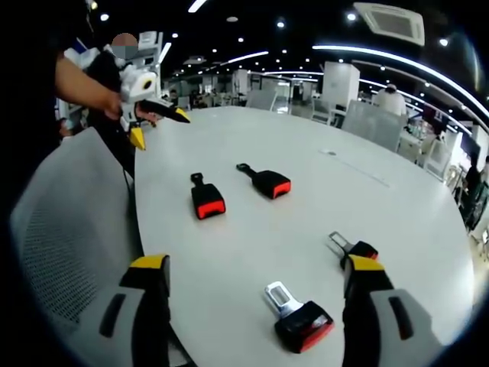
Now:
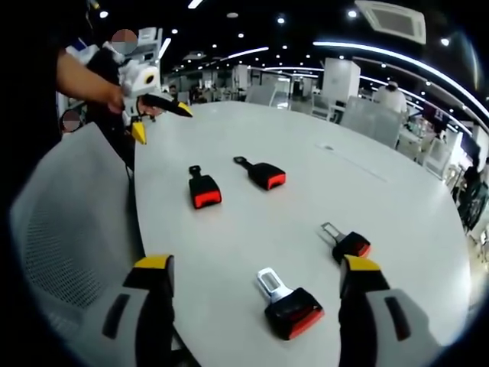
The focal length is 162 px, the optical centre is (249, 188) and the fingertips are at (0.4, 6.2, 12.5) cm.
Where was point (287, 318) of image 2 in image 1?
[298, 332]
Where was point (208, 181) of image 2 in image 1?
[212, 190]
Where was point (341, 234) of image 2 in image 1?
[349, 243]
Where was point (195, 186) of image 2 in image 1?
[197, 195]
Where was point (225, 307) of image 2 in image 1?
[233, 322]
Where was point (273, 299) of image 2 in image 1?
[283, 313]
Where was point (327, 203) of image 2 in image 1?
[332, 211]
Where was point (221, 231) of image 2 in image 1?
[227, 242]
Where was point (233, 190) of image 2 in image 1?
[237, 199]
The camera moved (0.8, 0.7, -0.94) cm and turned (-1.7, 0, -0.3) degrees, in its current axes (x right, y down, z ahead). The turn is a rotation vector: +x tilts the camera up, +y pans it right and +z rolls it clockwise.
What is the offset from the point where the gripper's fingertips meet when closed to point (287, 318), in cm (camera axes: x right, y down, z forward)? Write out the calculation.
Same point in image 1: (298, 332)
Lens distortion: too large to triangulate
Depth ≈ 10.9 cm
Right of the camera ≈ 3.4 cm
Down from the camera ≈ 11.8 cm
From the fingertips = (right, down, depth) − fingertips = (3.4, 11.8, 10.9) − (0.4, 6.2, 12.5) = (3.0, 5.6, -1.6) cm
Between the fingers? no
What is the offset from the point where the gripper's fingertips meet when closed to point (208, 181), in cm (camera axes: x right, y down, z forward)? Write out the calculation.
Same point in image 1: (212, 190)
Lens distortion: small
Corrected for the turn = (212, 190) rotated by (1.7, 0, 0.3) degrees = (212, 185)
Disparity in x = 212 − 208 = 4 px, too small to triangulate
Depth ≈ 28.3 cm
Right of the camera = (x − centre x) × depth ÷ focal length = (208 − 249) × 28.3 ÷ 162 = -7.2 cm
Down from the camera = (y − centre y) × depth ÷ focal length = (181 − 188) × 28.3 ÷ 162 = -1.2 cm
From the fingertips = (right, down, depth) − fingertips = (-7.2, -1.2, 28.3) − (0.4, 6.2, 12.5) = (-7.6, -7.4, 15.8) cm
Between the fingers? no
